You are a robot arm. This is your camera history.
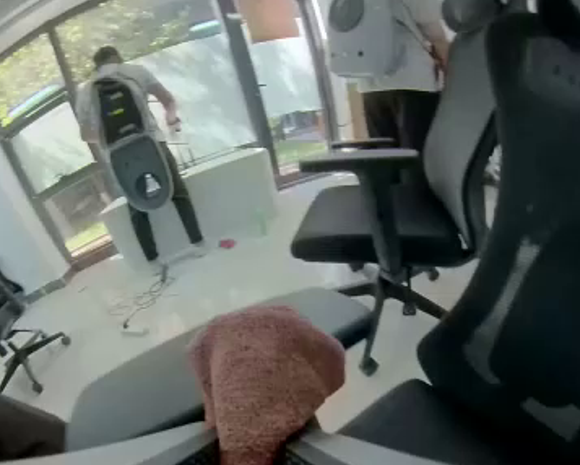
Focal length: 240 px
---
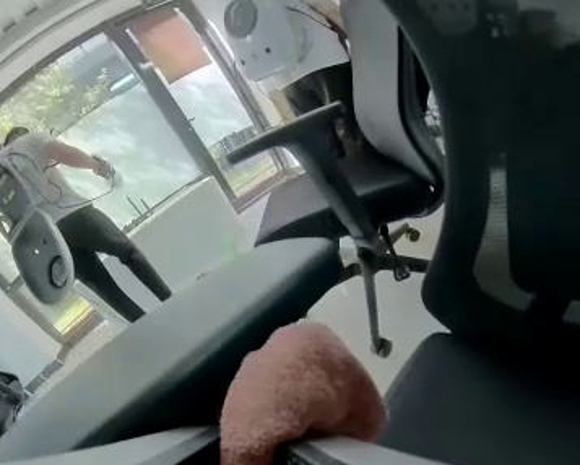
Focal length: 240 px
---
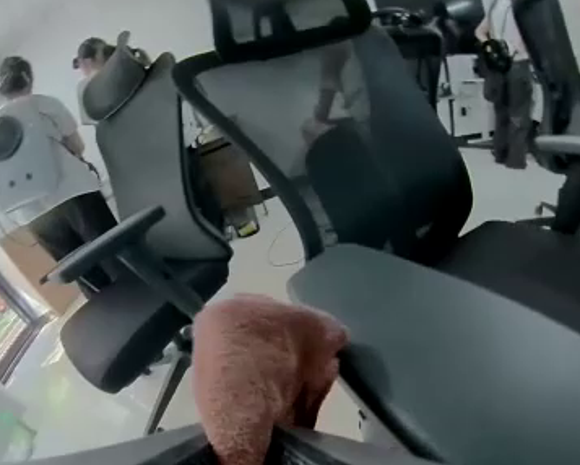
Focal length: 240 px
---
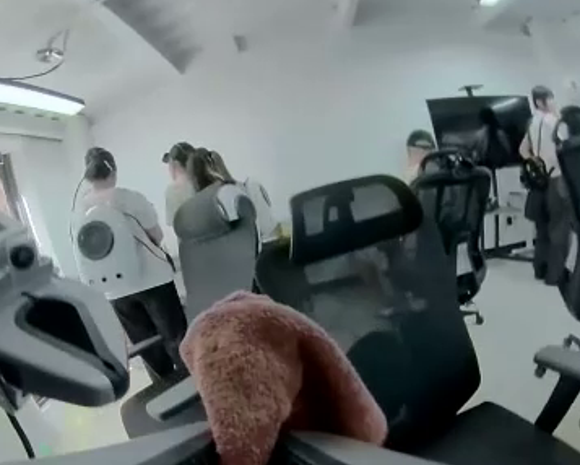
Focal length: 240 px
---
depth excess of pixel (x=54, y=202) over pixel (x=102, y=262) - 47.5 inches
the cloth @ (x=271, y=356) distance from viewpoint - 3.4 inches
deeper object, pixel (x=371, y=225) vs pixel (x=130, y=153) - pixel (x=130, y=153)
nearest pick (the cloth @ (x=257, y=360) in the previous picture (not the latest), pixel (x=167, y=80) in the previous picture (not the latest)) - the cloth @ (x=257, y=360) in the previous picture (not the latest)
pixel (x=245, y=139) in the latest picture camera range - 101.2 inches
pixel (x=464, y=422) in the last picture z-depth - 18.1 inches
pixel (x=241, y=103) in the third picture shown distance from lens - 17.2 inches
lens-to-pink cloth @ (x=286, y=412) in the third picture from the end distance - 2.8 inches
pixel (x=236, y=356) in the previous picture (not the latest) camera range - 3.2 inches
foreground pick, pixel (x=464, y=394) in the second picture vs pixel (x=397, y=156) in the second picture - pixel (x=464, y=394) in the second picture
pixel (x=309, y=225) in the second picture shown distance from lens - 23.8 inches
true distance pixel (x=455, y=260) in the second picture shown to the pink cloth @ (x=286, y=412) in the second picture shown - 10.0 inches
